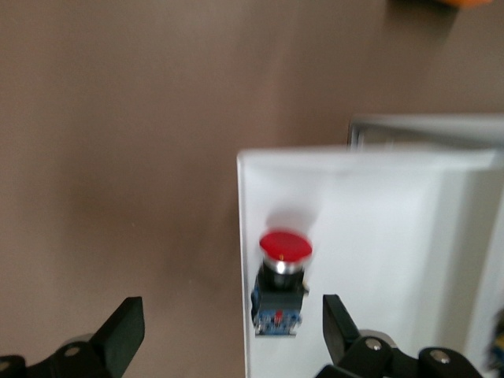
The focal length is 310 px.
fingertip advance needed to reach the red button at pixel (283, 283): 4.3 centimetres.
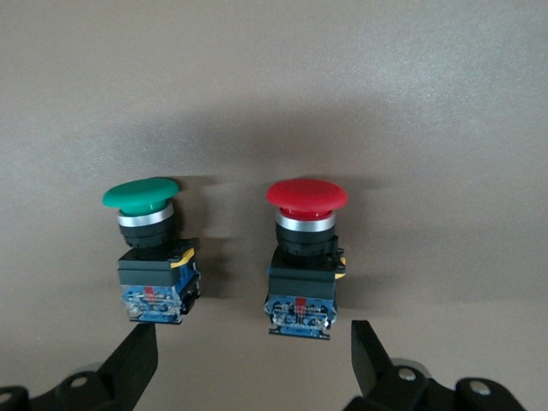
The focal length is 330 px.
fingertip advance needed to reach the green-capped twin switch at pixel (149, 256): 2.2 centimetres.
